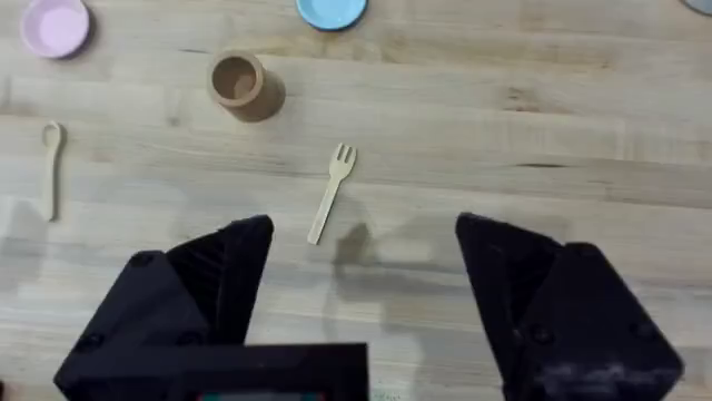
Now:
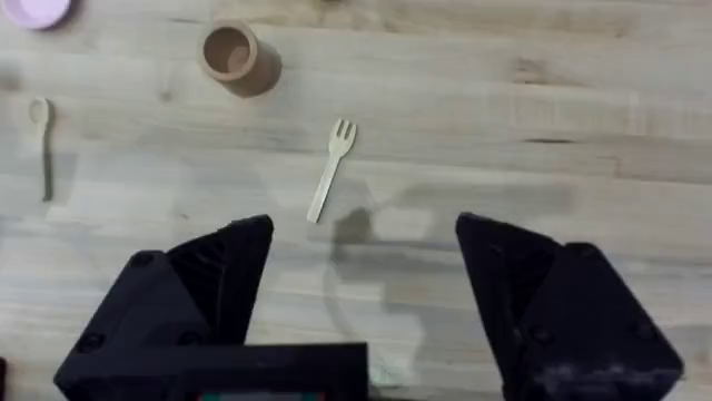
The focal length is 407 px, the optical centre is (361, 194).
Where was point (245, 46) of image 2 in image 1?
[251, 74]
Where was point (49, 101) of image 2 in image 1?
[61, 126]
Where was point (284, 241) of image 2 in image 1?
[284, 262]
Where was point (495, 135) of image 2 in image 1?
[490, 159]
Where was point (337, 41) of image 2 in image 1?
[338, 71]
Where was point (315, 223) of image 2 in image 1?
[315, 244]
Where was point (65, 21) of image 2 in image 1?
[80, 51]
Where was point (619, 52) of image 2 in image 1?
[605, 82]
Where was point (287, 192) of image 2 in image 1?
[288, 213]
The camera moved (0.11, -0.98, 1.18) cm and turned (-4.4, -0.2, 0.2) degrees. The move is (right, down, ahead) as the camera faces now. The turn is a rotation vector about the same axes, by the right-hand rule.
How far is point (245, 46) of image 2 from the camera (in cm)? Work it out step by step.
Same point in image 1: (251, 74)
Lens distortion: small
Without the rotation = (251, 74) rotated by (4.4, 0.2, -0.2) degrees = (249, 40)
Parallax in y = 40 − 46 = -6 px, too small to triangulate
Estimated depth ≈ 40.4 cm
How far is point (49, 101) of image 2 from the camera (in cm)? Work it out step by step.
Same point in image 1: (61, 126)
Lens distortion: small
Without the rotation = (61, 126) rotated by (4.4, 0.2, -0.2) degrees = (58, 95)
Parallax in x = 58 − 49 = 9 px, too small to triangulate
Estimated depth ≈ 44.2 cm
